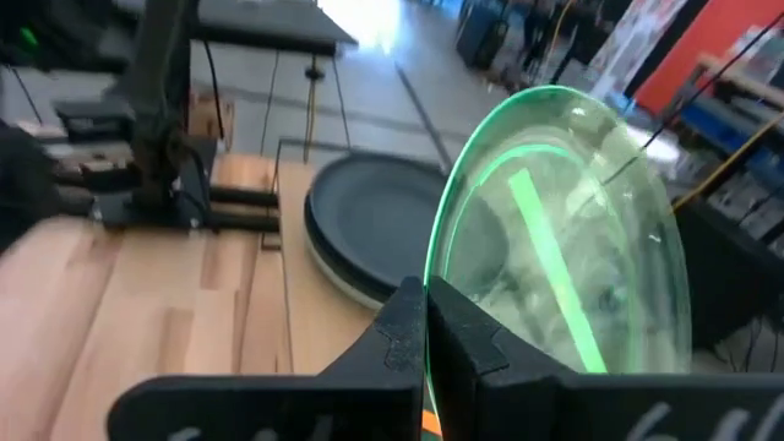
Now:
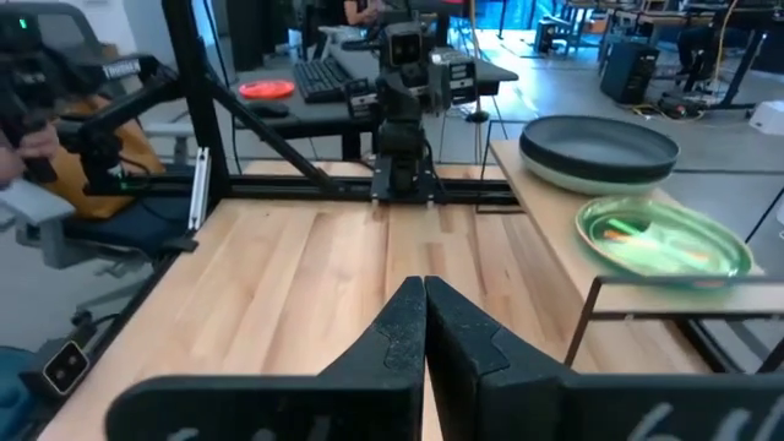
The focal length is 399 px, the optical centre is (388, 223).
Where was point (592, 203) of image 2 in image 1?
hidden
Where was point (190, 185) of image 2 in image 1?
out of view
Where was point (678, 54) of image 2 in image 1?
[523, 31]
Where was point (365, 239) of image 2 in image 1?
[58, 299]
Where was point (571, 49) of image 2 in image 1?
[436, 1]
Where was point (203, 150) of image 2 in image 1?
out of view
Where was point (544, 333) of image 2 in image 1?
out of view
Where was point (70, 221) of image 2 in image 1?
out of view
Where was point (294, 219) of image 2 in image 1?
out of view
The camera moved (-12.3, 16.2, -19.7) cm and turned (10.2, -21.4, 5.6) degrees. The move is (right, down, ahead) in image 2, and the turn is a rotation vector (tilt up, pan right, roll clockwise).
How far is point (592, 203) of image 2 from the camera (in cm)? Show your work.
In image 1: hidden, so can't triangulate
Estimated depth ≈ 46.1 cm
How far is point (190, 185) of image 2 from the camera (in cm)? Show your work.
In image 1: out of view, so can't triangulate
Estimated depth ≈ 80.3 cm
